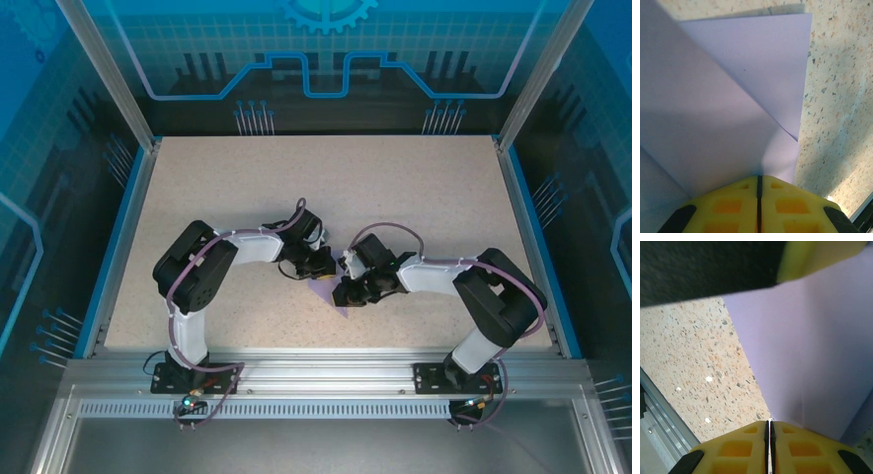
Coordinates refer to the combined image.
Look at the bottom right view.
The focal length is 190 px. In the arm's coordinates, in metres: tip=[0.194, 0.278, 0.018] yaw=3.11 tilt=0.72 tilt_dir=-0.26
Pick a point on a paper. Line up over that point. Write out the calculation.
Paper: at (829, 348)
Where the gripper would land: (784, 418)
Gap right in the picture: about 0.026 m
Gap up in the picture: about 0.045 m
Picture right, in the arm's axes = (cos(yaw), sin(yaw)) = (cos(3.11), sin(3.11)) = (-1.000, 0.032)
Picture up, in the arm's axes = (-sin(yaw), cos(yaw)) = (-0.032, -1.000)
Move = gap right * picture right + gap up * picture up = 0.026 * (-1.000, 0.032) + 0.045 * (-0.032, -1.000) = (-0.027, -0.044) m
Goal = tip + move = (0.194, 0.278) + (-0.027, -0.044) = (0.167, 0.234) m
Length of the move = sqrt((-0.027)^2 + (-0.044)^2) = 0.052 m
Lined up before the move (within 0.02 m)? 0.052 >= 0.02, so no
